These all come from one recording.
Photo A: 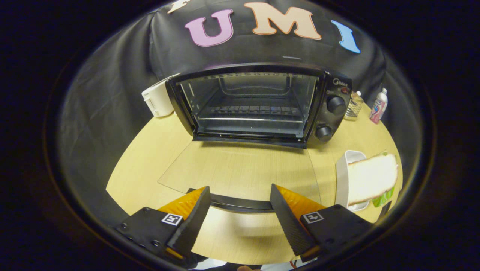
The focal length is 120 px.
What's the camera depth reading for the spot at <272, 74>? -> From the viewpoint of this photo, the spot at <272, 74> is 150 mm away.
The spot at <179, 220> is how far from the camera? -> The range from the camera to the spot at <179, 220> is 60 mm.
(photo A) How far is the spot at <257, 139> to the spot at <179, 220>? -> The distance separating the spot at <257, 139> and the spot at <179, 220> is roughly 229 mm.
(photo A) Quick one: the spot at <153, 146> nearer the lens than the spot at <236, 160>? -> No
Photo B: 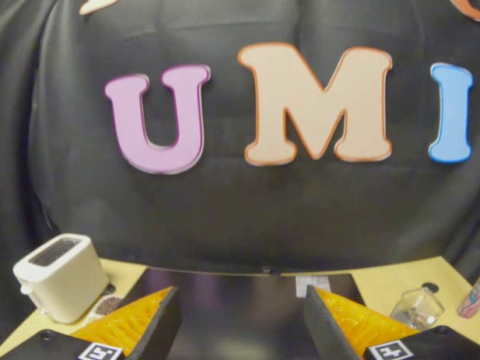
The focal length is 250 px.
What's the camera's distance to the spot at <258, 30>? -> The camera is separated from the spot at <258, 30> by 505 mm.
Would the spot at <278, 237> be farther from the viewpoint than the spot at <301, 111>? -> Yes
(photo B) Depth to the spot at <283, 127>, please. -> The z-distance from the camera to the spot at <283, 127> is 571 mm.
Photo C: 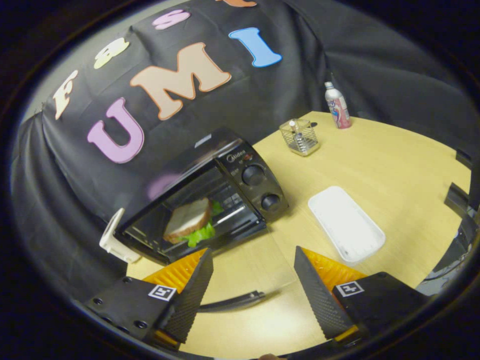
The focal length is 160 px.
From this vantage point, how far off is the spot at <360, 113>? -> The spot at <360, 113> sits 710 mm from the camera.
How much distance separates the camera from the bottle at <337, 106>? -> The bottle at <337, 106> lies at roughly 411 mm from the camera.
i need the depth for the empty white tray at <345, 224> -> From the viewpoint of this photo, the empty white tray at <345, 224> is 227 mm away.
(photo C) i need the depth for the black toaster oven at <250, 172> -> From the look of it, the black toaster oven at <250, 172> is 238 mm from the camera.
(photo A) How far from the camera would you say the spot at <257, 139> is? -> The camera is separated from the spot at <257, 139> by 265 mm.
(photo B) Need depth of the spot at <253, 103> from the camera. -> The estimated depth of the spot at <253, 103> from the camera is 564 mm.
